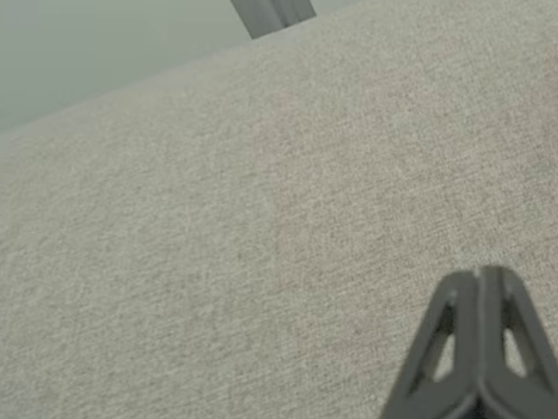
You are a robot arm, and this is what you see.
Question: How far away from the viewer does the spot at pixel (394, 141) sit?
a: 41 cm
b: 27 cm
c: 61 cm
d: 18 cm
Answer: b

Question: What's the distance from my viewpoint to the spot at pixel (187, 231)?
a: 29 cm
b: 44 cm
Answer: a

Question: Tell me the distance from the camera to the spot at pixel (78, 317).
a: 101 cm
b: 27 cm
c: 53 cm
Answer: b

Question: Need the farther of the spot at pixel (399, 315) and the spot at pixel (401, 415) from the camera.
a: the spot at pixel (399, 315)
b: the spot at pixel (401, 415)
Answer: a

Question: How far does the spot at pixel (266, 170) lie from the point of view of this shot?
a: 29 cm
b: 17 cm
Answer: a

Question: For this image, determine the depth of the spot at pixel (397, 252).
a: 22 cm
b: 53 cm
c: 35 cm
d: 82 cm
Answer: a

Question: Calculate the distance from the spot at pixel (397, 252) to the spot at pixel (187, 231).
a: 3 cm
b: 9 cm
c: 5 cm
d: 2 cm
Answer: b

